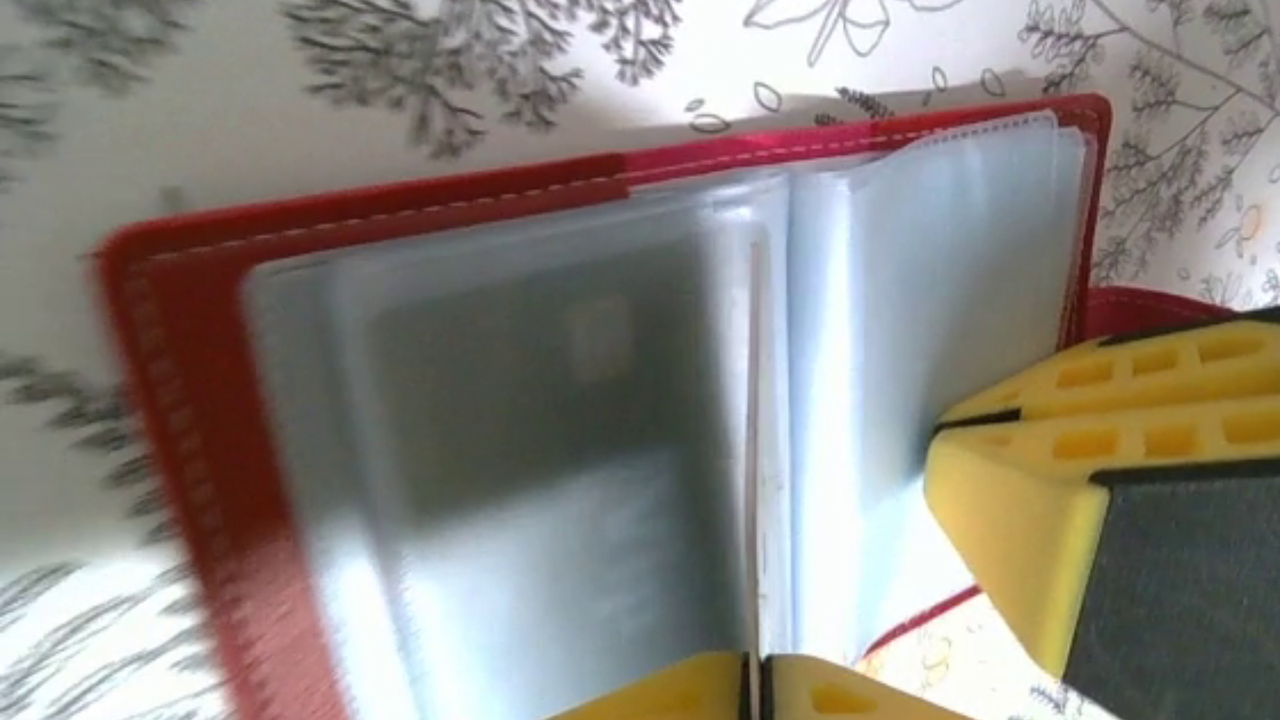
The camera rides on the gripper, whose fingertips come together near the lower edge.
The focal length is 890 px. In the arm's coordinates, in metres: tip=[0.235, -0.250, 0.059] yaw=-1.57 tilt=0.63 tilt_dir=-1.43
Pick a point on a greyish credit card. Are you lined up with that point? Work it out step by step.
Greyish credit card: pixel (538, 440)
Where the gripper would land if it went straight down: (580, 531)
Error right in the picture ≈ -0.005 m
Error up in the picture ≈ 0.015 m
Picture right, in the arm's axes = (cos(yaw), sin(yaw)) = (cos(-1.57), sin(-1.57)) = (0.001, -1.000)
Picture up, in the arm's axes = (-sin(yaw), cos(yaw)) = (1.000, 0.001)
Move = error right · picture right + error up · picture up = -0.005 · (0.001, -1.000) + 0.015 · (1.000, 0.001) = (0.015, 0.005) m
Target = tip + move = (0.235, -0.250) + (0.015, 0.005) = (0.250, -0.245) m
Distance to move = √(0.015² + 0.005²) = 0.016 m
Lined up (within 0.02 m)? 0.016 < 0.02, so yes
